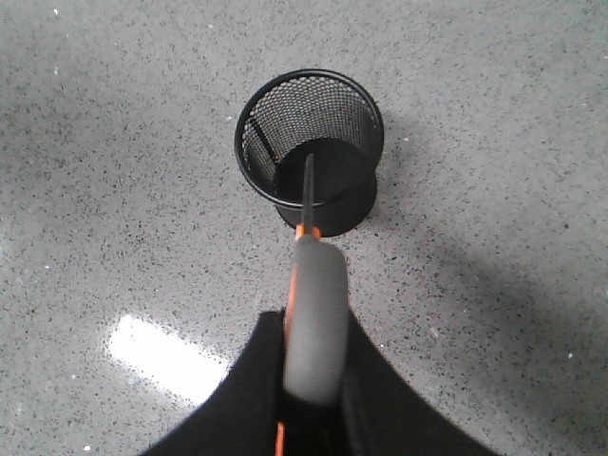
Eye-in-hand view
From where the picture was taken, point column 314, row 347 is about 8.0 centimetres away.
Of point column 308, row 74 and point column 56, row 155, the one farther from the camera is point column 56, row 155.
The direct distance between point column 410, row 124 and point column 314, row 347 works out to 31.7 centimetres.
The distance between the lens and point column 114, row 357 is 35.4 centimetres.
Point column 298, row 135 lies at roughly 35.6 centimetres from the camera.
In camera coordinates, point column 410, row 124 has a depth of 37.1 centimetres.
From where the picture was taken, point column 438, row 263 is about 33.9 centimetres away.
